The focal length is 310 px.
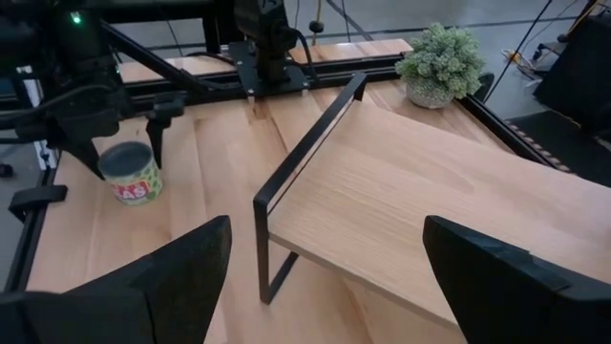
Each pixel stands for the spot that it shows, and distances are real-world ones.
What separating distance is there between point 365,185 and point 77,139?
1.019ft

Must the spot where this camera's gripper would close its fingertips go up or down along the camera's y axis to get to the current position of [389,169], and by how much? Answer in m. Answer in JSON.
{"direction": "up", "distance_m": 0.022}

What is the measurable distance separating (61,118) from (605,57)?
278.2 cm

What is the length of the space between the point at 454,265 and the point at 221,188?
1.277 feet

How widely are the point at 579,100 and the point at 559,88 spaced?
163 millimetres

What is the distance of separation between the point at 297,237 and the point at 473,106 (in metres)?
0.549

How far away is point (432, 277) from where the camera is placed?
21.7 cm

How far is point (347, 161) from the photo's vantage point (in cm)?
28.8

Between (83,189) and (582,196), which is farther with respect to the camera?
(83,189)

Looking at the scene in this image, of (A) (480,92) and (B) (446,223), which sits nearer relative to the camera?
(B) (446,223)

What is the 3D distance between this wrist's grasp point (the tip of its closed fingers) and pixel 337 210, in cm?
14.2

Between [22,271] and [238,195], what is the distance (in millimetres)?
254

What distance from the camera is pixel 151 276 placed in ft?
0.206

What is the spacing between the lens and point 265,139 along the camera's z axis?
0.520 m

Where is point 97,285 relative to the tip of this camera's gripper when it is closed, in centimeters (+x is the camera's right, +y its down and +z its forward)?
(-5.1, 0.3, -5.0)

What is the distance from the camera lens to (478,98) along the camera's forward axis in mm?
678

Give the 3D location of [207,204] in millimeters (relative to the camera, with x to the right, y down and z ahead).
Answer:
(-131, 43, 423)

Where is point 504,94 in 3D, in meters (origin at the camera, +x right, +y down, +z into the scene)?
(1.572, -0.621, 2.394)

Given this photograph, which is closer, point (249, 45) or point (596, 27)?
point (249, 45)

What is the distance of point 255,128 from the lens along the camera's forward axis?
0.540 metres

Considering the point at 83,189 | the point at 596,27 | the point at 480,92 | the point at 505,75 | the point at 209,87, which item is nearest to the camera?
the point at 83,189

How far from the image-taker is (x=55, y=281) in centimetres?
33.9

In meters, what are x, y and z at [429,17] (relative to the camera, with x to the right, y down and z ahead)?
(1.388, -1.720, 3.384)

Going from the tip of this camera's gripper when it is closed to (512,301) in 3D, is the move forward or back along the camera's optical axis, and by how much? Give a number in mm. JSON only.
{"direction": "back", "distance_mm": 40}

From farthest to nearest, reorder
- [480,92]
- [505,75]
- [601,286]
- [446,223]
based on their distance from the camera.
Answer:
[505,75] → [480,92] → [446,223] → [601,286]

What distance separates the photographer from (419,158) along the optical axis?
29.8 cm

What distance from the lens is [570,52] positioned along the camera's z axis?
210.2 centimetres
